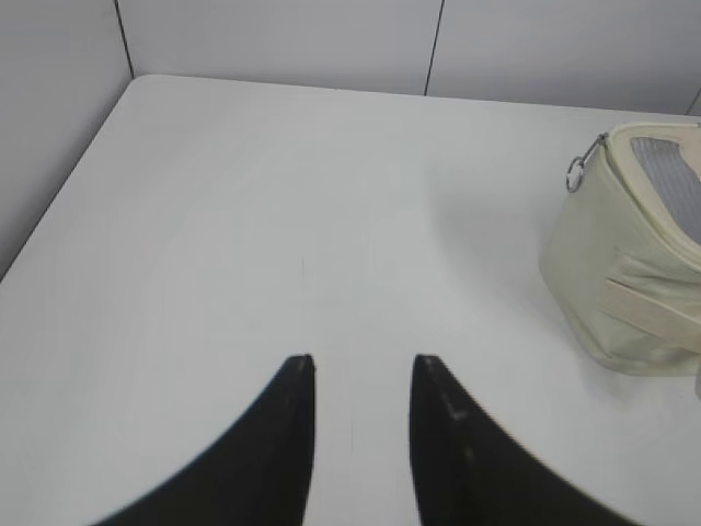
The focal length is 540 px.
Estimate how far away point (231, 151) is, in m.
0.520
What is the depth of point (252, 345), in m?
0.369
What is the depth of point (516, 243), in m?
0.464
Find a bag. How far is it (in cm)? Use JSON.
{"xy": [624, 275], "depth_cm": 33.0}
